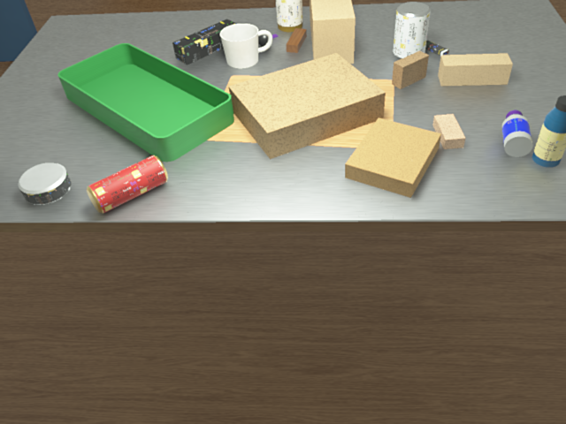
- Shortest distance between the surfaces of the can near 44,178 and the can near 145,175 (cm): 6.1
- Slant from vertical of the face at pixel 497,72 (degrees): 0
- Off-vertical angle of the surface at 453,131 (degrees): 90
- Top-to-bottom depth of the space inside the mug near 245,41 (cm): 6.9
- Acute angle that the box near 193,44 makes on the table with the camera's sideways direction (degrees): 42
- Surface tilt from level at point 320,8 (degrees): 0
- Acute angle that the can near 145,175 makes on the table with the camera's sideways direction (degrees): 37
